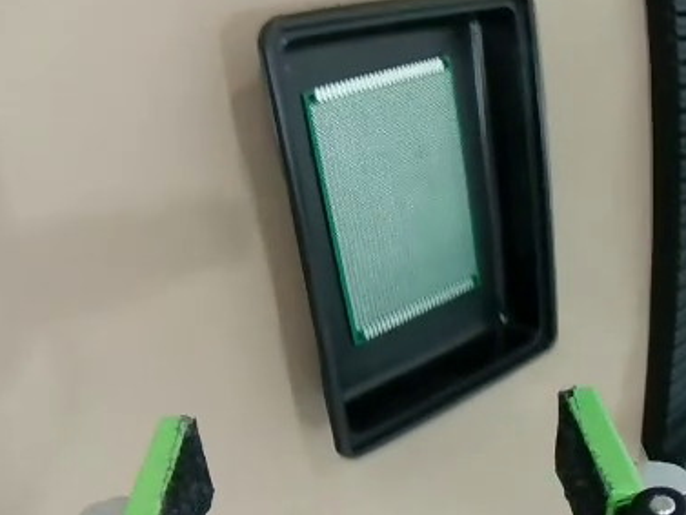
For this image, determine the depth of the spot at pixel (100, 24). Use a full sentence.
The z-distance from the camera to the spot at pixel (100, 24) is 8.2 inches.
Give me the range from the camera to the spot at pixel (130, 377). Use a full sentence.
The depth of the spot at pixel (130, 377) is 9.7 inches.
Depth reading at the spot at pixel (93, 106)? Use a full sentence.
The spot at pixel (93, 106) has a depth from the camera of 8.5 inches.
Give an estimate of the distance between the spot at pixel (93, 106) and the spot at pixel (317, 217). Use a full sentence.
The spot at pixel (317, 217) lies at a distance from the spot at pixel (93, 106) of about 4.0 inches.
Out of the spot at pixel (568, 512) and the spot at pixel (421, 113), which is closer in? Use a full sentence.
Between the spot at pixel (568, 512) and the spot at pixel (421, 113), the one more in the foreground is the spot at pixel (421, 113).
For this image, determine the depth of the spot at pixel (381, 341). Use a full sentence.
The distance from the camera to the spot at pixel (381, 341) comes out to 12.1 inches.
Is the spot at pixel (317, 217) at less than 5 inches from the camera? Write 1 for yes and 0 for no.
0
